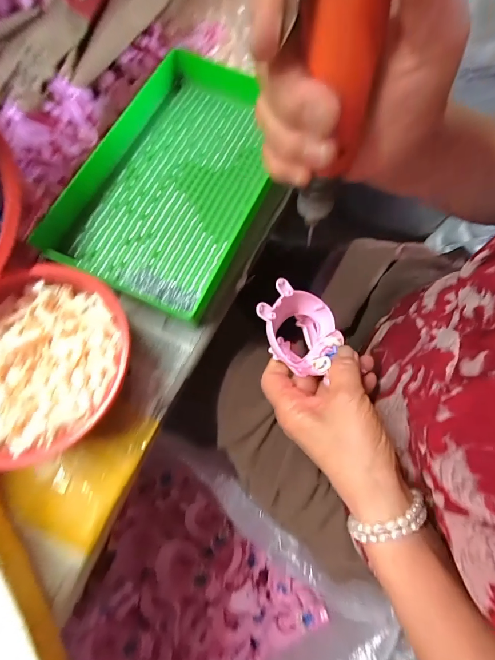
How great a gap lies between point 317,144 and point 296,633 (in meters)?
0.616

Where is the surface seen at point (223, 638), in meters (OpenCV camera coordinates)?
(-0.035, 0.448, 0.505)

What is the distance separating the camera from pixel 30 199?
27.4 centimetres

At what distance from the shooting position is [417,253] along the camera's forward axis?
0.460m

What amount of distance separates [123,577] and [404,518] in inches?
18.16

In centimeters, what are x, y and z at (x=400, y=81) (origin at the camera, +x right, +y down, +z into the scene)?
(6.7, -10.9, 15.3)

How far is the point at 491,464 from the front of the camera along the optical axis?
0.177 m

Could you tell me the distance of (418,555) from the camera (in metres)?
0.204

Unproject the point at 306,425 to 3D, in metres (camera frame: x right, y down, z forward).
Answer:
(0.041, 0.067, 0.243)

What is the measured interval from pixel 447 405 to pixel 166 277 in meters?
0.225

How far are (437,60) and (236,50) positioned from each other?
0.280 m

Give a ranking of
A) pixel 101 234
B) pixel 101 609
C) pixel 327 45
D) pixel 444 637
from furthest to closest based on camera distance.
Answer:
pixel 101 609 → pixel 101 234 → pixel 444 637 → pixel 327 45

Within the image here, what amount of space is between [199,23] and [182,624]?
77.0 centimetres

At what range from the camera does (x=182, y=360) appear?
0.922 feet

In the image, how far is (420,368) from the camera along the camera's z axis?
0.912ft

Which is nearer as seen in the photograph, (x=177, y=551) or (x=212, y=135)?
(x=212, y=135)

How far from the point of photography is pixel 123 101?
1.118 ft

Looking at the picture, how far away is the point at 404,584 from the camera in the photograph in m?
0.205

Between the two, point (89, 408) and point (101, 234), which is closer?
point (89, 408)

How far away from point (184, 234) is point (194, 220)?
0.053ft

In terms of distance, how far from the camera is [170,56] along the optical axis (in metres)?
0.333

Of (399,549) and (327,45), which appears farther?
(399,549)

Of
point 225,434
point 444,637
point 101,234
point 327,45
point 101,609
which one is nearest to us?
point 327,45
